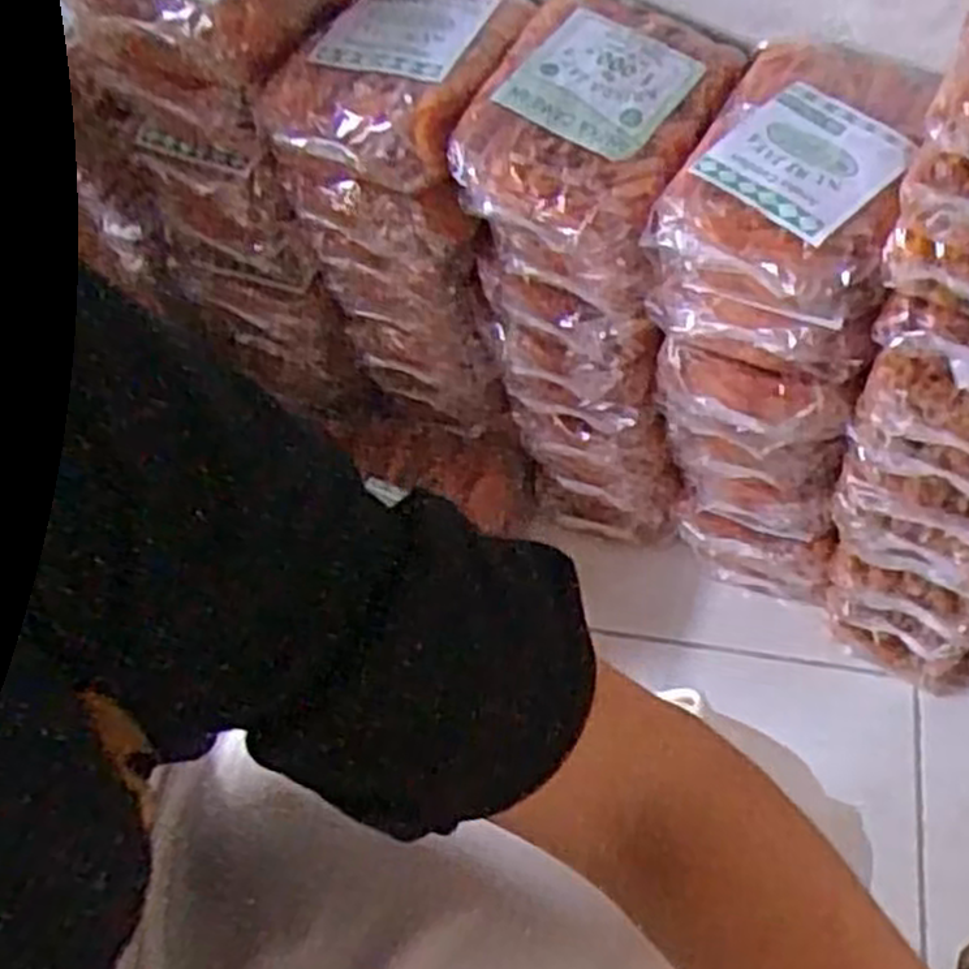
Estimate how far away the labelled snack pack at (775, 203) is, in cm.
61.6
